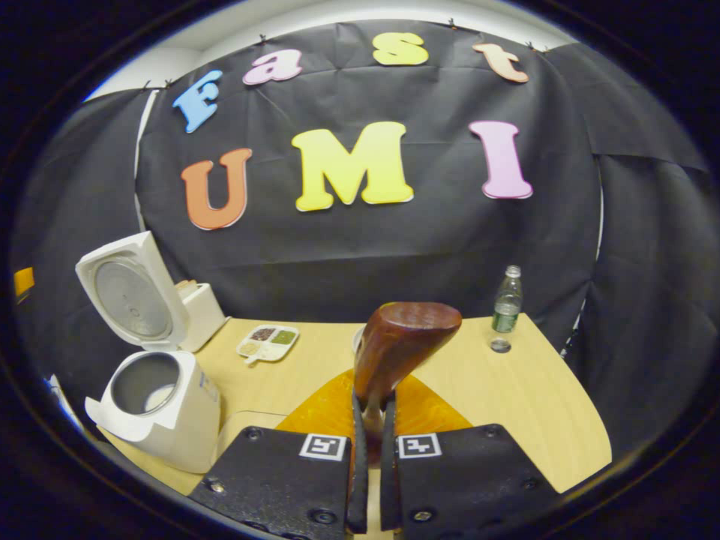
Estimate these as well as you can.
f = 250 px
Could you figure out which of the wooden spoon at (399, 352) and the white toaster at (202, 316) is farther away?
the white toaster

